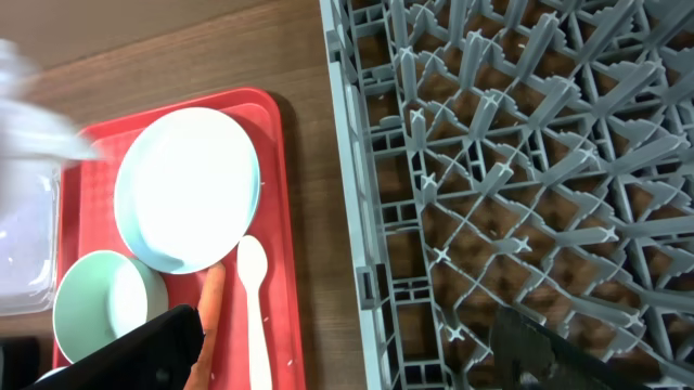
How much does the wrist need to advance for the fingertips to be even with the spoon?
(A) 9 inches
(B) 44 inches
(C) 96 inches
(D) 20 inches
A
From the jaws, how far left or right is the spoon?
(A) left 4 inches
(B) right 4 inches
A
